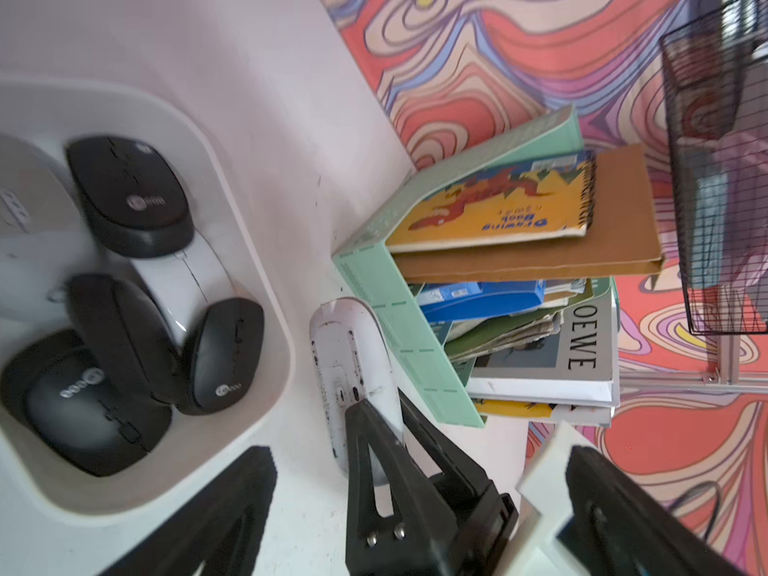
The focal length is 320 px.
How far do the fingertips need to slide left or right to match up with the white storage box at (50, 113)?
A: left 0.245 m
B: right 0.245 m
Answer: A
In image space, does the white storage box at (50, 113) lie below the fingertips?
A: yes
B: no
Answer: B
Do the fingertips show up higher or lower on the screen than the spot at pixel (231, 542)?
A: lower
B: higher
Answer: B
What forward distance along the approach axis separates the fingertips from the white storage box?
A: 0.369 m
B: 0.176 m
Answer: B
